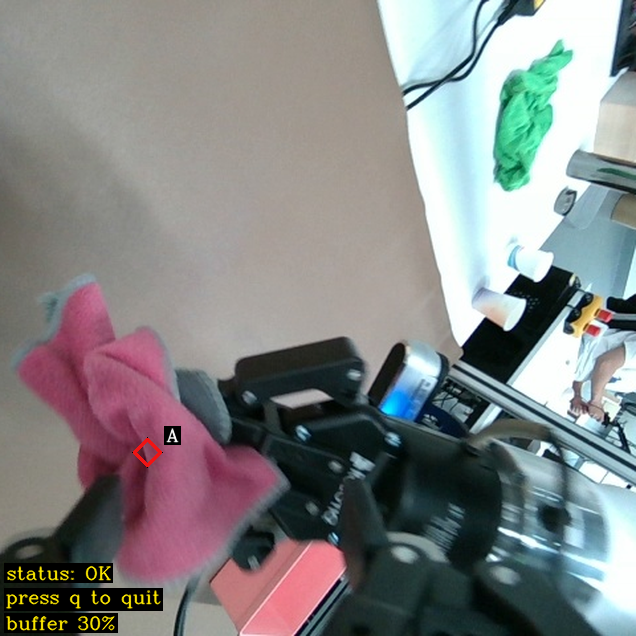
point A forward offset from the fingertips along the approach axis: 2.9 centimetres
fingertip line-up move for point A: 3.3 centimetres to the left, then 1.1 centimetres up
